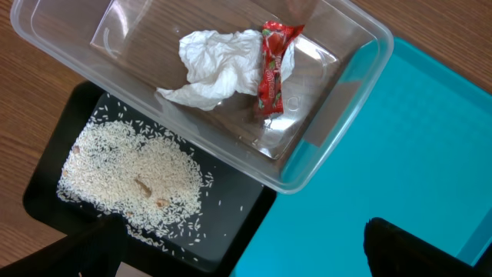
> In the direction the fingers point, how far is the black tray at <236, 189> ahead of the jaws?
0.207 metres
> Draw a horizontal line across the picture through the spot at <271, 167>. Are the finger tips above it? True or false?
False
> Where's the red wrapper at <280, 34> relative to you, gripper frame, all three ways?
Right by 0.041 metres, up by 0.054 metres, forward by 0.253 metres
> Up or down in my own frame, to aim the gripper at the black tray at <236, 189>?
Down
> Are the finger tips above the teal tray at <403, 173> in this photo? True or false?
False
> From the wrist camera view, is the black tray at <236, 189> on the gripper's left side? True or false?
True
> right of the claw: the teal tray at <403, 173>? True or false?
True
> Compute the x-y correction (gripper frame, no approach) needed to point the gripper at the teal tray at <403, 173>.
Right by 0.218 metres, down by 0.122 metres
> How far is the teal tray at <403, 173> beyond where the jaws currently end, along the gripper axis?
0.219 metres
